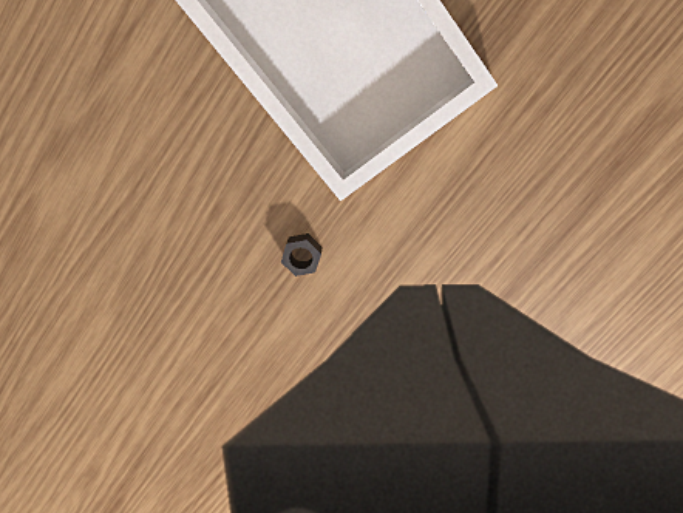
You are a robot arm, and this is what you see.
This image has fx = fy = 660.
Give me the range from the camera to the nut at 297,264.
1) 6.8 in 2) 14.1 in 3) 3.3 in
2

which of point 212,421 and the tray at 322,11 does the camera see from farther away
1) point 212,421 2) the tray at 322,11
1

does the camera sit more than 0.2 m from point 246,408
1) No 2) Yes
2

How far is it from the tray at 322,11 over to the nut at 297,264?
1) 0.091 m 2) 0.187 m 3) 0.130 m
3

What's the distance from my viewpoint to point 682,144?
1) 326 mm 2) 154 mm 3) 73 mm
1

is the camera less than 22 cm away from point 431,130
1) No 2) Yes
1

